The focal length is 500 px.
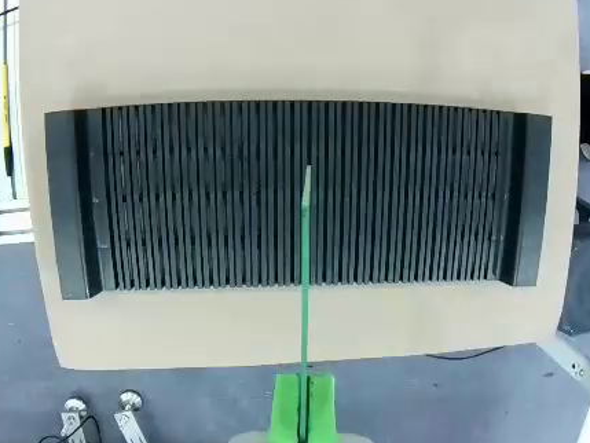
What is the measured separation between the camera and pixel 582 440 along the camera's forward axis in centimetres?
60.3

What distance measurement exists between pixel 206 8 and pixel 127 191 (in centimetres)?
19.0

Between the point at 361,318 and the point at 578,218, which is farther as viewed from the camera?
the point at 578,218

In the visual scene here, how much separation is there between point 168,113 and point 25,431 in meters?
1.574

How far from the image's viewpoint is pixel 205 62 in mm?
448

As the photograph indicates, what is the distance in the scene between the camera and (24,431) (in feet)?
4.791

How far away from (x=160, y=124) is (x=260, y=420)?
51.45 inches

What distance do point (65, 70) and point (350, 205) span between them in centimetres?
31.1

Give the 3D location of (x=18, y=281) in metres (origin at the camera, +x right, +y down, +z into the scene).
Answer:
(-0.865, 0.170, 1.362)

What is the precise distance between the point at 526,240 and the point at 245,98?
31.2 cm

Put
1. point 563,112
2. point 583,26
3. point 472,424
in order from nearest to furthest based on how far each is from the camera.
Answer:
point 563,112 < point 583,26 < point 472,424

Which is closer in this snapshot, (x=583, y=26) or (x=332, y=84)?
(x=332, y=84)

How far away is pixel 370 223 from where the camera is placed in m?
0.473

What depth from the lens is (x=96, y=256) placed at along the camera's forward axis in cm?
44.8

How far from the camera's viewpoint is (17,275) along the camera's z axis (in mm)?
1358

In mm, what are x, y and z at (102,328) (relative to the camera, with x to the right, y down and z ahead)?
(-207, 111, 491)

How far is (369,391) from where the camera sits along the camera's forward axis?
1.518 m

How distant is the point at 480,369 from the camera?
1.537 m

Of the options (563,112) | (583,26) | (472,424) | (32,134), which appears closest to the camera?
(32,134)

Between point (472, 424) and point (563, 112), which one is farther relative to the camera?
point (472, 424)

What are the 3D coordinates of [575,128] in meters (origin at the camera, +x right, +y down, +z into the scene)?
(0.318, -0.113, 0.492)

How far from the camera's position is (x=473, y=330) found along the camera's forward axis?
53.1 cm

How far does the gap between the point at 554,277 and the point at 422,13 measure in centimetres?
33.7
